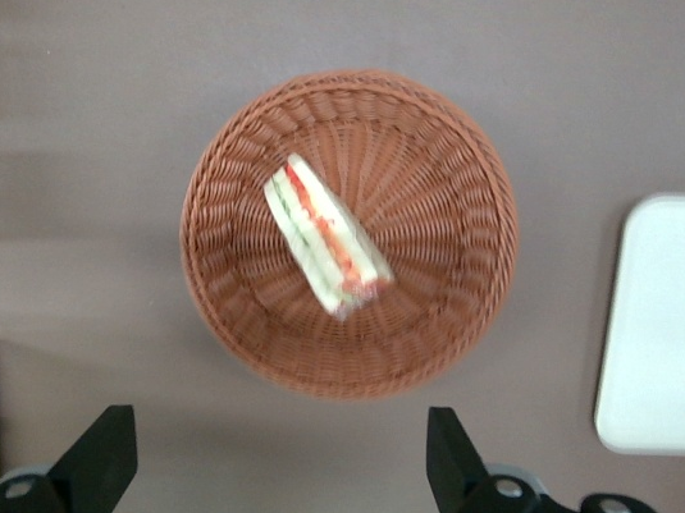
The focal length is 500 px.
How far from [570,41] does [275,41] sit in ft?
0.876

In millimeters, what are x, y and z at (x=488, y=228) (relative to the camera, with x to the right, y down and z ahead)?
(129, -25, 445)

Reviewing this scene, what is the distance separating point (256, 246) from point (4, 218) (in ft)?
0.836

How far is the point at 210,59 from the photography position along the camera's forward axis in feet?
1.479

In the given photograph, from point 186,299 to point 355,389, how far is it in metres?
0.192

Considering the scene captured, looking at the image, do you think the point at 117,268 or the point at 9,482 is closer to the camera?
the point at 9,482

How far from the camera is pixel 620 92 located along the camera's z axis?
1.526ft

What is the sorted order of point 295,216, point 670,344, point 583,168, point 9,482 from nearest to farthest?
point 9,482 < point 295,216 < point 583,168 < point 670,344

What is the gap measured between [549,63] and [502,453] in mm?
398

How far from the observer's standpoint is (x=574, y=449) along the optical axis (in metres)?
0.542

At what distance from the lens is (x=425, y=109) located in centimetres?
40.8

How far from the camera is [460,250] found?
0.479 metres

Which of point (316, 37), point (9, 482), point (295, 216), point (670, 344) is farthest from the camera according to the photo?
point (670, 344)

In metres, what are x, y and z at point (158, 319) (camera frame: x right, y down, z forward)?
(-0.190, 0.065, 0.502)

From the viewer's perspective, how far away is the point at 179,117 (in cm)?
46.1

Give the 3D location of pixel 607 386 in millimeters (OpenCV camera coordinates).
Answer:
(274, 135, 522)

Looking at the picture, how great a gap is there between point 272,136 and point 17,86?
24.9cm

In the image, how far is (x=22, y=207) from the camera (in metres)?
0.476

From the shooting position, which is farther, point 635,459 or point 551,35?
point 635,459

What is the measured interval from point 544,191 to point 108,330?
459mm

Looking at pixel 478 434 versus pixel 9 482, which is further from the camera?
pixel 478 434

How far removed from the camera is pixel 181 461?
0.537 m

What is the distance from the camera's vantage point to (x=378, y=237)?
1.543 ft
